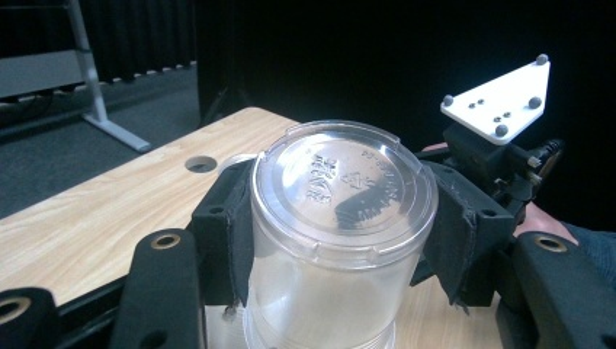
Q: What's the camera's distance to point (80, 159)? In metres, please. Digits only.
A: 1.42
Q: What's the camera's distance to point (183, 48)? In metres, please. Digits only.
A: 2.57
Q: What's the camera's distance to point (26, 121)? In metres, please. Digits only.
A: 1.60
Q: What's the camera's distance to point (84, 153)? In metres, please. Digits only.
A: 1.46
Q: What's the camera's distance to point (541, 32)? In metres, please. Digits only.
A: 0.80
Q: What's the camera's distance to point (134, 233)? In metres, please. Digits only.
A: 0.38
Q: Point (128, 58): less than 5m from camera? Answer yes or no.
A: Yes.
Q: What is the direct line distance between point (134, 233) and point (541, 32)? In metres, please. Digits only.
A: 1.01
